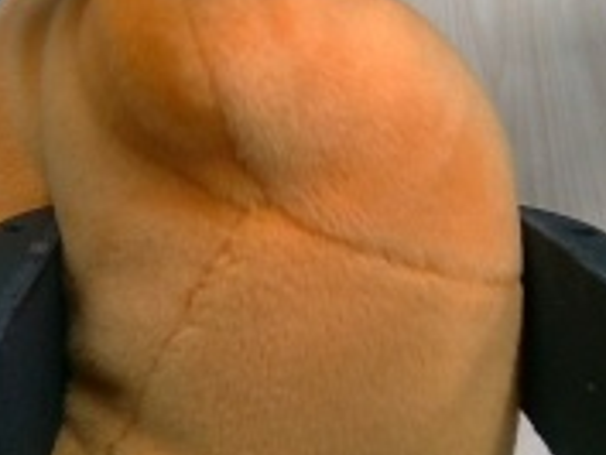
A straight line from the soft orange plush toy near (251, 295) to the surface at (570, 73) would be 26 cm long.
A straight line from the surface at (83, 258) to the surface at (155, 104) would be 2 cm long.
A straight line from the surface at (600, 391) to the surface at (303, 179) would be 4 cm long.
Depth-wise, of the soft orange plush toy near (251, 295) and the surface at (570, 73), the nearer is the soft orange plush toy near (251, 295).
